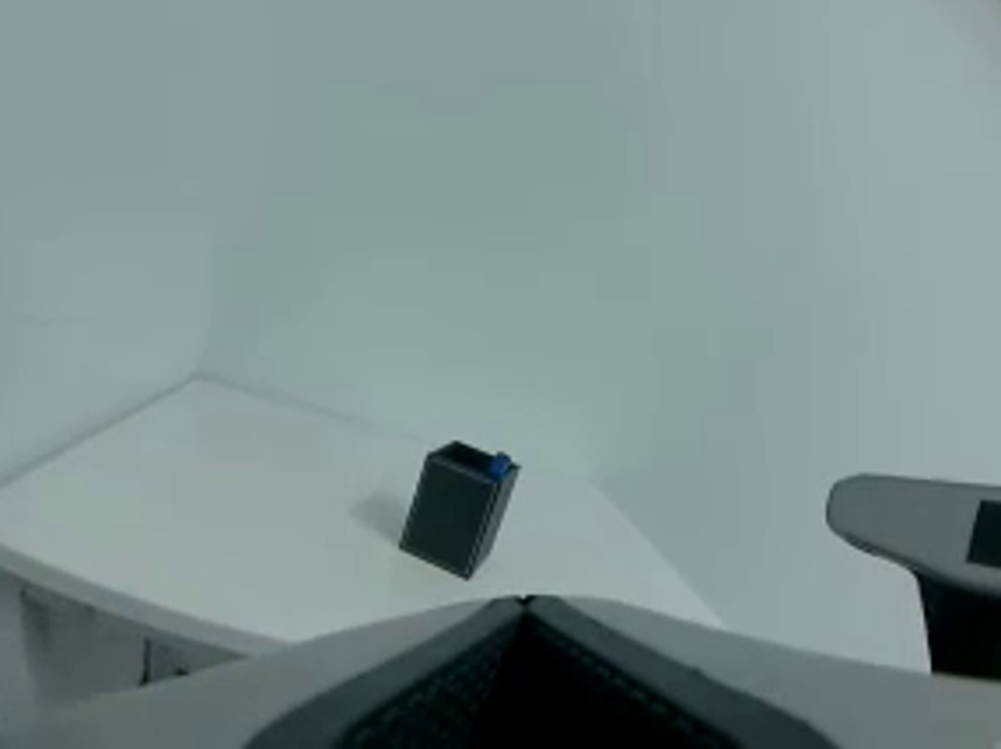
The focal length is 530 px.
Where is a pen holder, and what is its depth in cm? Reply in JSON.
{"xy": [463, 509], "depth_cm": 55.3}
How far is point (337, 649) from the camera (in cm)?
8.5
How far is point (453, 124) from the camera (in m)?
0.891
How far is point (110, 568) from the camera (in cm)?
34.0
